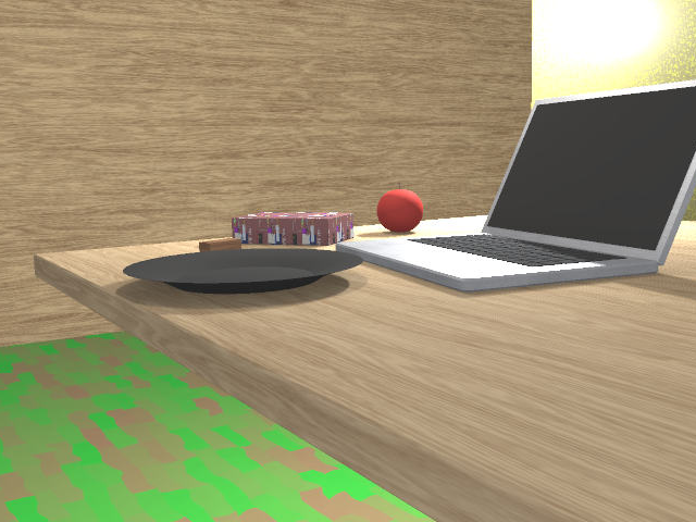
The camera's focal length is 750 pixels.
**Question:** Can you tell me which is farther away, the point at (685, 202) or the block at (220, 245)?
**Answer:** the block at (220, 245)

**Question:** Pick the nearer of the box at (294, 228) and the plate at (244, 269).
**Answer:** the plate

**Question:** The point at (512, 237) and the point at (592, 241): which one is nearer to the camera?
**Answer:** the point at (592, 241)

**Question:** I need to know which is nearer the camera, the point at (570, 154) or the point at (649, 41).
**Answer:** the point at (570, 154)

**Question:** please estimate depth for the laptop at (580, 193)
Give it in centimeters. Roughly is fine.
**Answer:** around 85 cm

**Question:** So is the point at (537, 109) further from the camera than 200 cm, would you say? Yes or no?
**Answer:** no

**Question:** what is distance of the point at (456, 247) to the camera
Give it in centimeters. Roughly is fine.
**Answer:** around 84 cm

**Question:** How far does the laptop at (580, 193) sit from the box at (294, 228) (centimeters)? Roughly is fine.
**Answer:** around 38 cm

